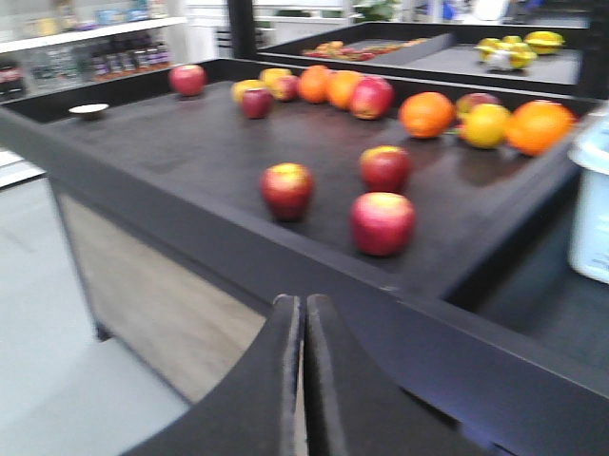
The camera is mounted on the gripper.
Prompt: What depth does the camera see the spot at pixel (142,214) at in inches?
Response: Around 28.6 in

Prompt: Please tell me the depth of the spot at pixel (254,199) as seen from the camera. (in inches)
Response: Around 30.2 in

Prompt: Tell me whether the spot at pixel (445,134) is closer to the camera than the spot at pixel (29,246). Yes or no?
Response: Yes

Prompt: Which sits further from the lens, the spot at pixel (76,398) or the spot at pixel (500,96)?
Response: The spot at pixel (76,398)

